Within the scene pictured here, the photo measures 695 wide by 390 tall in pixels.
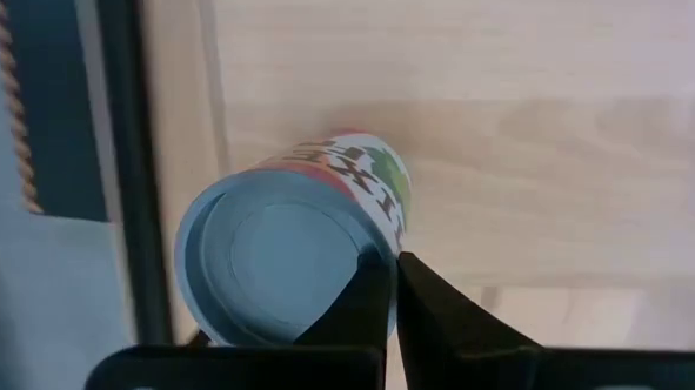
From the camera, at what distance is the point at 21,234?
0.281 meters

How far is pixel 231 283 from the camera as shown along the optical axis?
0.121 meters

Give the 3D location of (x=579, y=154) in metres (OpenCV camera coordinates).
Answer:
(0.117, -0.020, 0.189)

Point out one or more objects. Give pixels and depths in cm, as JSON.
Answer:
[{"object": "can", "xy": [287, 255], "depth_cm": 11.7}]

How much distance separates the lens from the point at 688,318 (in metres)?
0.250

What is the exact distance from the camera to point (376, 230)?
101 mm

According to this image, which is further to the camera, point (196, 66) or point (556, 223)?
point (196, 66)

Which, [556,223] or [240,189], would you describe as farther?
[556,223]

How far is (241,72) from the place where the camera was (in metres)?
0.194

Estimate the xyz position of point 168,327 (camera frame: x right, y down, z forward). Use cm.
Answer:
(-13.3, 9.9, 28.2)

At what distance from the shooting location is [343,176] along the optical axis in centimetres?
11.4

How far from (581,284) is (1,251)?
39.9 cm

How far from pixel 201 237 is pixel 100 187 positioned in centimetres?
18.1

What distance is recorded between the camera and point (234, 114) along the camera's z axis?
0.200 metres

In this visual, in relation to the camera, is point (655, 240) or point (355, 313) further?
point (655, 240)

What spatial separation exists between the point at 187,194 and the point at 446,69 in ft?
0.600

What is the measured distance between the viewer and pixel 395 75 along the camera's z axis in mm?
188

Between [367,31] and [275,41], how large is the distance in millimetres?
45
